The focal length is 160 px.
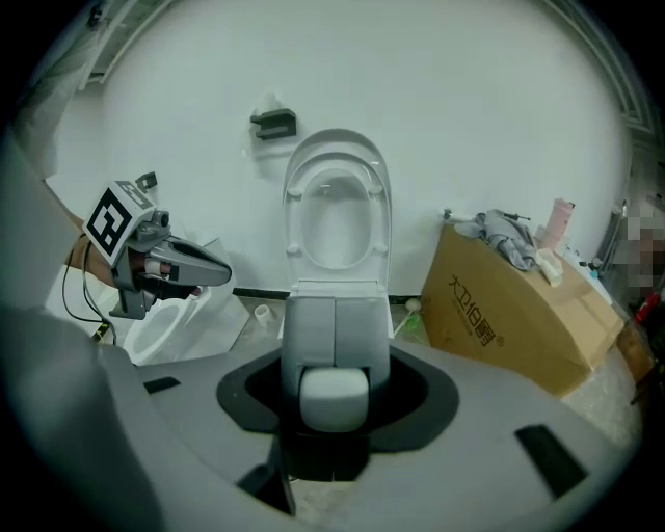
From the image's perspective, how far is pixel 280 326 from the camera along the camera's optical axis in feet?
3.17

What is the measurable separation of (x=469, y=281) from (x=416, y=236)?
0.35m

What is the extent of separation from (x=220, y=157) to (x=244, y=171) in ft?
0.57

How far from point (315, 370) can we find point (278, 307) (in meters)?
1.15

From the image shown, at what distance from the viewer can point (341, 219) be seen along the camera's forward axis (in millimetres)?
550

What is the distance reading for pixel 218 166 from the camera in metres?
0.65

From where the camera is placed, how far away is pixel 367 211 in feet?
1.71

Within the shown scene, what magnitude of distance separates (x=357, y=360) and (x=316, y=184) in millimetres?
531

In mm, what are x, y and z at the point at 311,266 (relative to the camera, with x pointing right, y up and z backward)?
(-91, -19, -571)

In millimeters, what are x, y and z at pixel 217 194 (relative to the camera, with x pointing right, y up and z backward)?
(-685, 385, -742)

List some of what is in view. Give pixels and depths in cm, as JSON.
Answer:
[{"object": "black holder", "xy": [273, 122], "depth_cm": 48.8}]

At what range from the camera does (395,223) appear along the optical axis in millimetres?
752

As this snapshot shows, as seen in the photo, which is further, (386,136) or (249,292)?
(249,292)

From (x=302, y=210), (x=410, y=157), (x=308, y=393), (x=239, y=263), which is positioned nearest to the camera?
(x=308, y=393)

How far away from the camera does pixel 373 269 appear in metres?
0.57

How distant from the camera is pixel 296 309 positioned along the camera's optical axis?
0.07 metres

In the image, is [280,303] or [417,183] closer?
[417,183]

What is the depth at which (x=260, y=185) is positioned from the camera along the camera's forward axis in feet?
2.31
